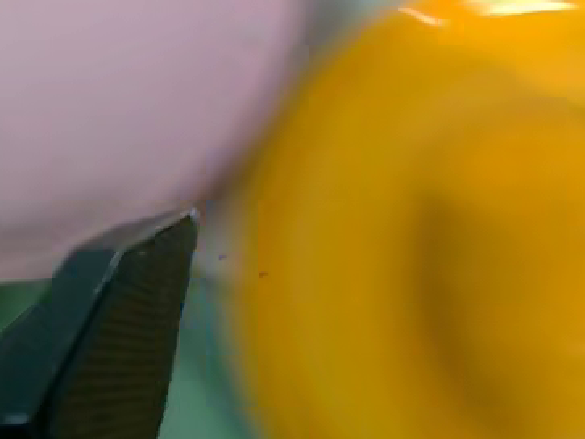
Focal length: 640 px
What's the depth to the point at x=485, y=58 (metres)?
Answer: It's 0.197 m away.
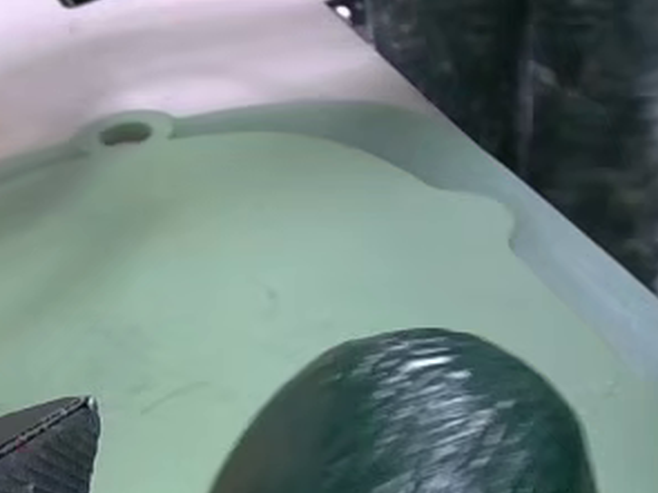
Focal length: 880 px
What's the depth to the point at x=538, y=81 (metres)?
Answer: It's 0.727 m away.
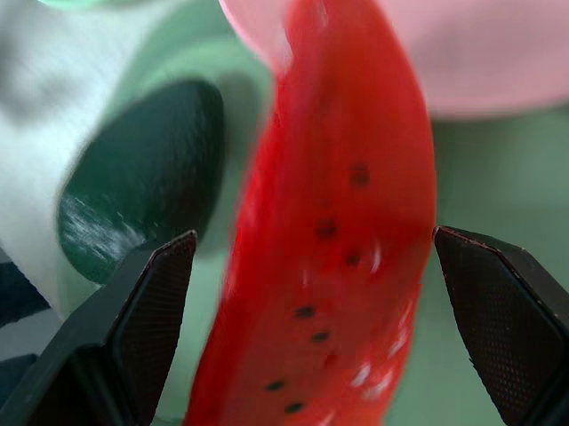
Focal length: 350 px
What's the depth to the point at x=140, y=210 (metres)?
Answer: It's 0.126 m away.
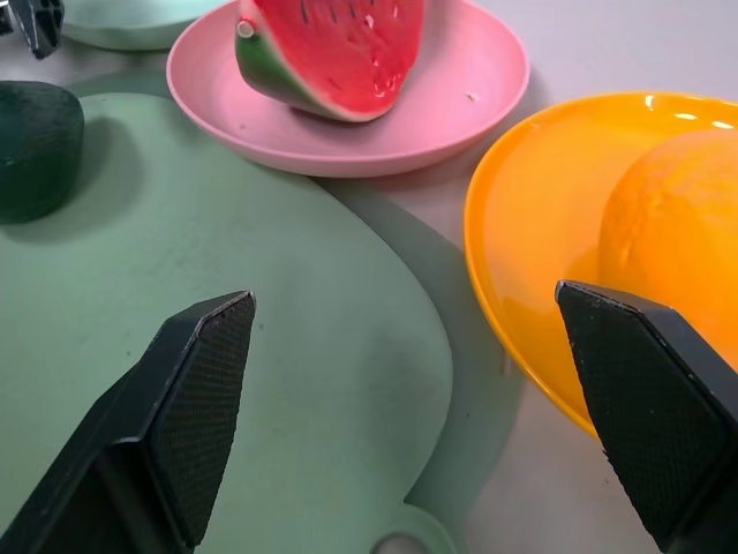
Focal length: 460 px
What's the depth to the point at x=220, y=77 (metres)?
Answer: It's 0.261 m away.
